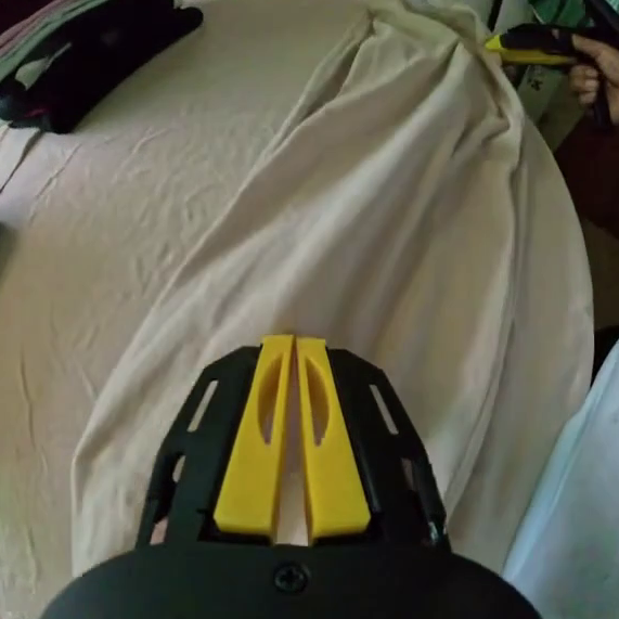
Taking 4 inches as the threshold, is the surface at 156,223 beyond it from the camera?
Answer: yes
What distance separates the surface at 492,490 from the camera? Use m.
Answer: 0.144 meters
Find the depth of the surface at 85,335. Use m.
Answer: 0.179 meters
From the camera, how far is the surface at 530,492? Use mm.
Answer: 141 millimeters
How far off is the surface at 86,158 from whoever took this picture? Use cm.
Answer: 24.7 centimeters
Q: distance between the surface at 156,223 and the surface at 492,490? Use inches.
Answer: 11.3 inches
